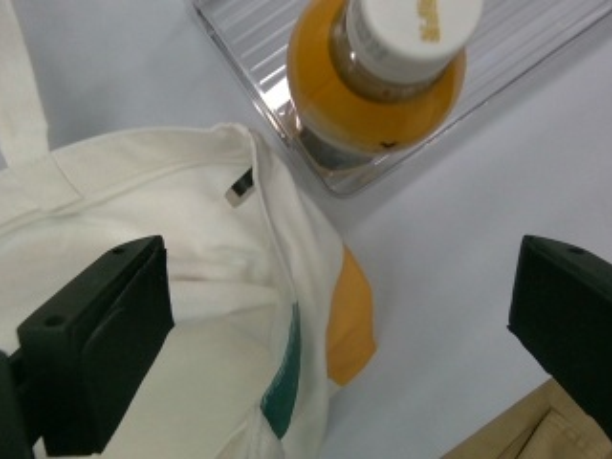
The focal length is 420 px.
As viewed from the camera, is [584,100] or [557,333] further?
[584,100]

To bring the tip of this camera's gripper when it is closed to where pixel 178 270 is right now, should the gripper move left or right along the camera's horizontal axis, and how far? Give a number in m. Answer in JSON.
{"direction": "left", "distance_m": 0.065}

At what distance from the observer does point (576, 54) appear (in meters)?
0.27

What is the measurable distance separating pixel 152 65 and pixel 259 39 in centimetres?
6.8

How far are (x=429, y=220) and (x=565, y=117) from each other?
0.373 ft

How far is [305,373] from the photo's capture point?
0.622ft

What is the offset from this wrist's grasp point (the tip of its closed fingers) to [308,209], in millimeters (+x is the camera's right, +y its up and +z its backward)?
(-6, 17, -82)

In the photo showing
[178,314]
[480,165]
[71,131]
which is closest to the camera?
[178,314]

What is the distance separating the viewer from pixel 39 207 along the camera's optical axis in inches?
8.50

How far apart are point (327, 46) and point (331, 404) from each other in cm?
22.9

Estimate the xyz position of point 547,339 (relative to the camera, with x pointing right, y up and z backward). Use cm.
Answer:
(5.0, -2.3, -8.5)

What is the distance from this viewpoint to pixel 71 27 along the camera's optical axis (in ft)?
0.81

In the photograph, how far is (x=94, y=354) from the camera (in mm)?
66

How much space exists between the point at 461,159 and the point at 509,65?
0.07 m

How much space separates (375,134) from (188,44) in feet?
0.58

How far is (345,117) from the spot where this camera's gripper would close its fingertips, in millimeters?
45

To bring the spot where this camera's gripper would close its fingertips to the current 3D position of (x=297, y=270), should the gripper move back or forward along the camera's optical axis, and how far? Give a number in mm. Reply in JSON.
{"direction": "forward", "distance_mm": 73}

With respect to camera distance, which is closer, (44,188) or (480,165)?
(44,188)

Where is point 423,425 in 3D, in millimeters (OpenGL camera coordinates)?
(79, -133, -281)

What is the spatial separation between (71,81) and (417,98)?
0.734 feet

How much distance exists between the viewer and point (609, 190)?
0.28 meters

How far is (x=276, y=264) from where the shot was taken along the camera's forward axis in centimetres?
20.4

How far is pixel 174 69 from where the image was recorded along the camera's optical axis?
254mm

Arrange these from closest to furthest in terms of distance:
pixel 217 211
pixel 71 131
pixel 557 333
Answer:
pixel 557 333
pixel 217 211
pixel 71 131

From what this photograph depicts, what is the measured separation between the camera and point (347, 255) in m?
0.21

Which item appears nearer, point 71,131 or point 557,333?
point 557,333

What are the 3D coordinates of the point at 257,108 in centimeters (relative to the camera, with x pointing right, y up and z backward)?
(-3.1, 7.6, -25.9)
